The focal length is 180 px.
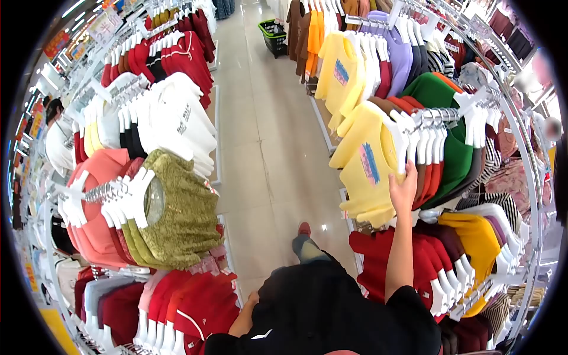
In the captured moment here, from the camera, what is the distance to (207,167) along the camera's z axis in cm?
102.1

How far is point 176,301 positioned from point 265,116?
5.759 ft

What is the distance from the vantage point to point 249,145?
171.7 cm

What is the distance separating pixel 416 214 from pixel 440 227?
0.617 feet

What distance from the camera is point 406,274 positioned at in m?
0.356

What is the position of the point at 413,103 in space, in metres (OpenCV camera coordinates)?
(0.488, -0.301, 0.551)

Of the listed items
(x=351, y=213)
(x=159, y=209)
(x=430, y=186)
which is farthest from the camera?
(x=351, y=213)

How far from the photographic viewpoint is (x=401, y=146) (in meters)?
0.444

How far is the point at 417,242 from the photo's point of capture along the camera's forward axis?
466mm

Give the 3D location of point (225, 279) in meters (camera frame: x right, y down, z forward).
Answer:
(-0.343, 0.529, 0.839)

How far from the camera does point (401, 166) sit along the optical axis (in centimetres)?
46.7

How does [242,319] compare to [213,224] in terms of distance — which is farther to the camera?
[213,224]

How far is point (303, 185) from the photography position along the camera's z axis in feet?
5.220

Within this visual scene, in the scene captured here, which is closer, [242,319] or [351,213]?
[242,319]

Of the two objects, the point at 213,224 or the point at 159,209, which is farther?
the point at 213,224

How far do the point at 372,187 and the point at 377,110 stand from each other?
31.5 centimetres

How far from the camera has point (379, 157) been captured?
587mm

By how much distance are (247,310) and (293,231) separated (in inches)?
39.31

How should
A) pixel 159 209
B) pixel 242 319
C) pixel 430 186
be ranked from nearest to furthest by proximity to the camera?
pixel 242 319
pixel 430 186
pixel 159 209

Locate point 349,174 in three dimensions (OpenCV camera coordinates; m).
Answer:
(0.314, -0.033, 0.926)

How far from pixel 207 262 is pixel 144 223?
1.004m

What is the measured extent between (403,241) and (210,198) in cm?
96.0

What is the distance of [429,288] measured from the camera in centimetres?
38.7
